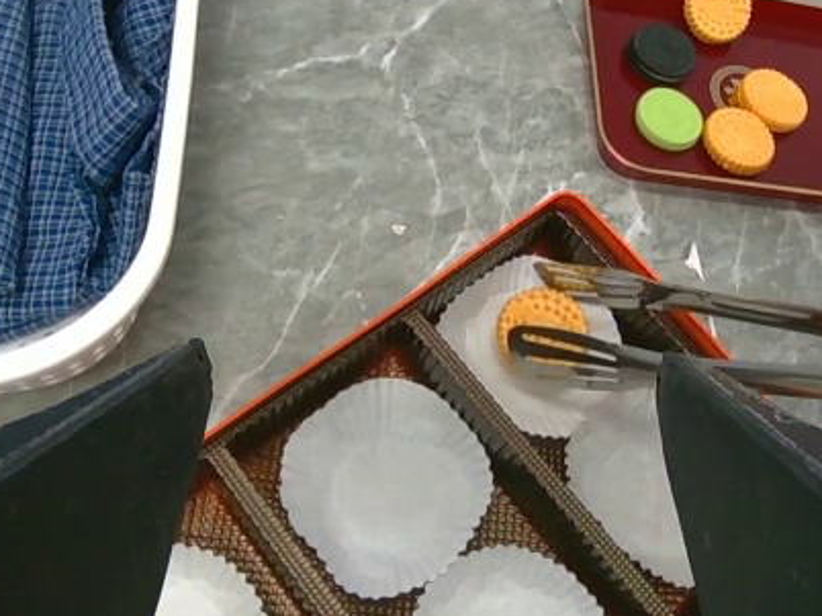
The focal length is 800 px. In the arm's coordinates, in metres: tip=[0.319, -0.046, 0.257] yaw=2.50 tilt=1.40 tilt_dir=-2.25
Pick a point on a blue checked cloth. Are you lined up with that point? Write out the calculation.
Blue checked cloth: at (68, 242)
Where the gripper would land if lowered straight down: (331, 566)
Gap right in the picture ≈ -0.133 m
Gap up in the picture ≈ 0.131 m
Picture right, in the arm's axes = (cos(yaw), sin(yaw)) = (cos(2.50), sin(2.50)) = (-0.801, 0.598)
Picture up, in the arm's axes = (-sin(yaw), cos(yaw)) = (-0.598, -0.801)
Move = gap right × picture right + gap up × picture up = -0.133 × (-0.801, 0.598) + 0.131 × (-0.598, -0.801) = (0.028, -0.184) m
Goal = tip + move = (0.319, -0.046) + (0.028, -0.184) = (0.347, -0.230) m
Distance to move = √(0.028² + (-0.184)²) = 0.186 m
Lined up (within 0.02 m)? 0.186 ≥ 0.02, so no
